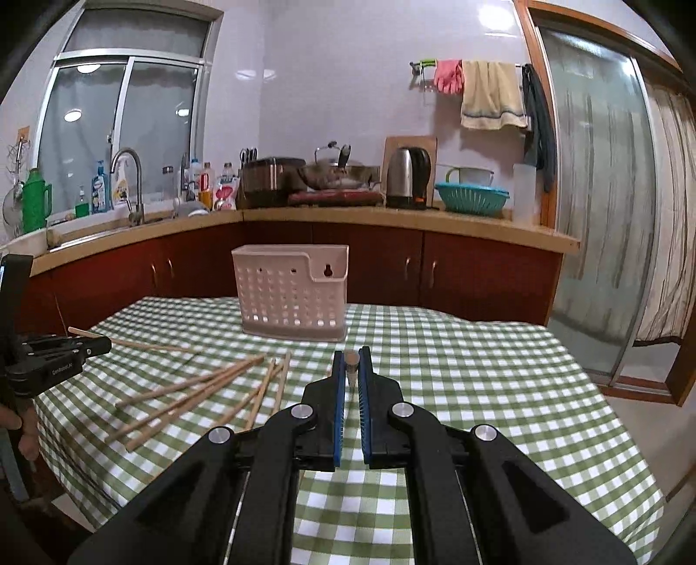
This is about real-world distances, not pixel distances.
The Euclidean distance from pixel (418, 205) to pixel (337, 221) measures 294 mm.
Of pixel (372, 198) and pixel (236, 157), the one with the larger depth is pixel (236, 157).
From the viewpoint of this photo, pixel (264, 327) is 436 mm away.
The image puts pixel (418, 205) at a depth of 859 mm.
